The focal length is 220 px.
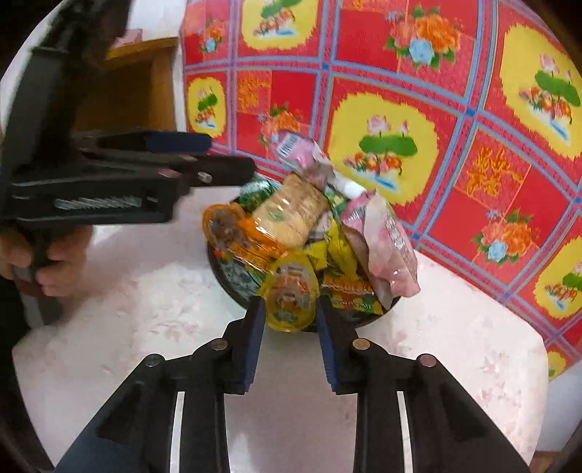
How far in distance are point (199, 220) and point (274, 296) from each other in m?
0.138

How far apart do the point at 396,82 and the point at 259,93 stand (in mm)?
171

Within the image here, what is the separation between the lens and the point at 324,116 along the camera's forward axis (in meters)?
0.212

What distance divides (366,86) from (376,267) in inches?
6.70

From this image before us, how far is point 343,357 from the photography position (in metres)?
0.075

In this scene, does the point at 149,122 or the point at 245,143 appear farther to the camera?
the point at 149,122

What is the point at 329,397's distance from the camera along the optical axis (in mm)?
113

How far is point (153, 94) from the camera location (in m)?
0.304

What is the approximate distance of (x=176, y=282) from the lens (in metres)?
0.161

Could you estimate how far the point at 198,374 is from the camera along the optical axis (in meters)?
0.060

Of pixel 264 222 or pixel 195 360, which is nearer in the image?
pixel 195 360

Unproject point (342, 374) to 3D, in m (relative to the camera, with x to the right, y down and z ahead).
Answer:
(0.018, 0.046, 0.067)

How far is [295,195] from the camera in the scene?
0.174 m

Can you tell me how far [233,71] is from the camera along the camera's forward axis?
0.235 metres

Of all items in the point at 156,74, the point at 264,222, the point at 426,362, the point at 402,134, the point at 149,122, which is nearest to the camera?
the point at 426,362

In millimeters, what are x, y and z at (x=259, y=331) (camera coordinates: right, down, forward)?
(-15, 41, 99)

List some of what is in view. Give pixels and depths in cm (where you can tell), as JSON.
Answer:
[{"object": "yellow jelly cup", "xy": [291, 294], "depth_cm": 12.1}, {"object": "wooden cabinet", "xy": [130, 83]}]

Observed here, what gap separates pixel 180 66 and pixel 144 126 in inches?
7.17
